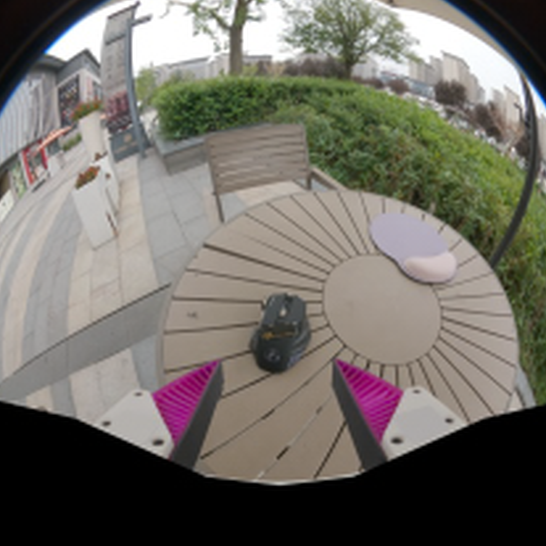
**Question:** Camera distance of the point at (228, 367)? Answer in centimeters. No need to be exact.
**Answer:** It's about 32 centimeters away.

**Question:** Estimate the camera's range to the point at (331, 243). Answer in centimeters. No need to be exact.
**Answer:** About 49 centimeters.

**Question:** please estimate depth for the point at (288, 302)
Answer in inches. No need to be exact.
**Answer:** 14 inches or so.

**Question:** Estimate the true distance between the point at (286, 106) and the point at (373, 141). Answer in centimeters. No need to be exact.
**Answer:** 129 centimeters

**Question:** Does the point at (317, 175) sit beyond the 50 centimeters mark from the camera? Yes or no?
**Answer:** Yes

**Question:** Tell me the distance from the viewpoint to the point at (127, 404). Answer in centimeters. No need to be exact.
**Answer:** About 8 centimeters from the camera.

